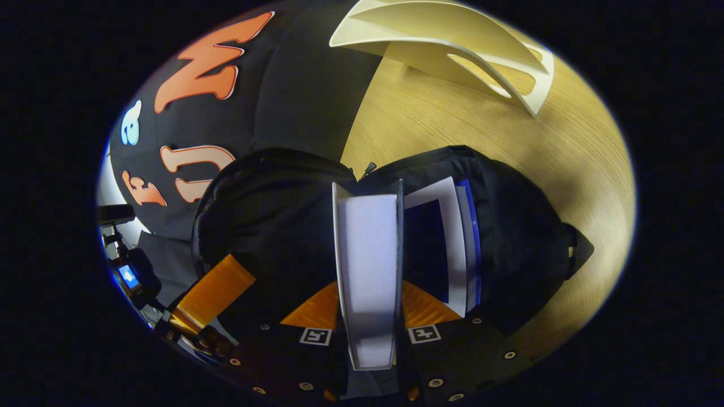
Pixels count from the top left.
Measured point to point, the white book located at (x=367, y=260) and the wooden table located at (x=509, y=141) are 0.194 meters apart.
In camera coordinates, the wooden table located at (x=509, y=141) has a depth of 0.133 meters.
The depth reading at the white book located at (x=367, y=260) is 0.101 meters.
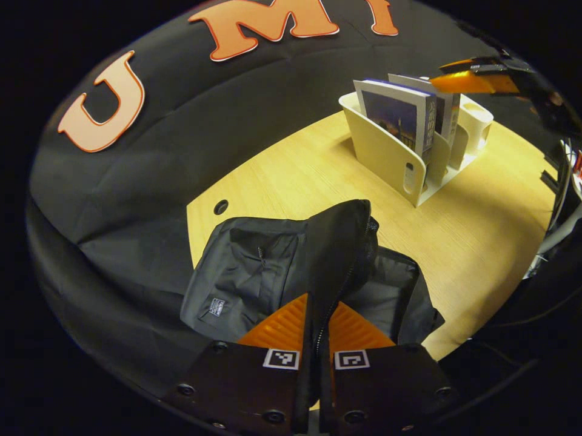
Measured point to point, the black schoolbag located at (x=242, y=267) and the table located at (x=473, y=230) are 0.479 meters apart.
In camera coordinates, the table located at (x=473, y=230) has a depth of 0.267 meters.
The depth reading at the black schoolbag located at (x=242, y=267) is 0.351 meters.
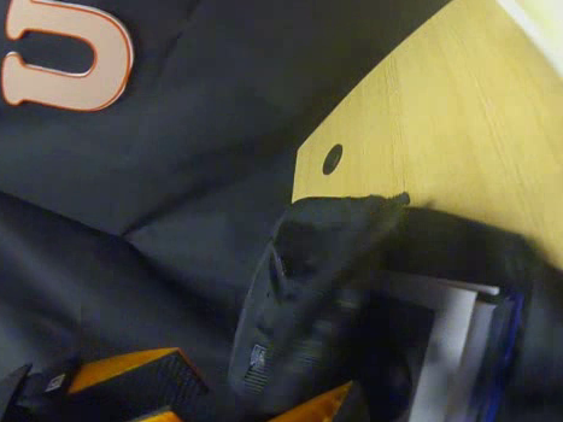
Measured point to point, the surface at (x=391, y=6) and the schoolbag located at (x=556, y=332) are 0.521 meters apart.
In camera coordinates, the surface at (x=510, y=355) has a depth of 0.183 meters.
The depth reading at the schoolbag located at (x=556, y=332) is 0.162 meters.
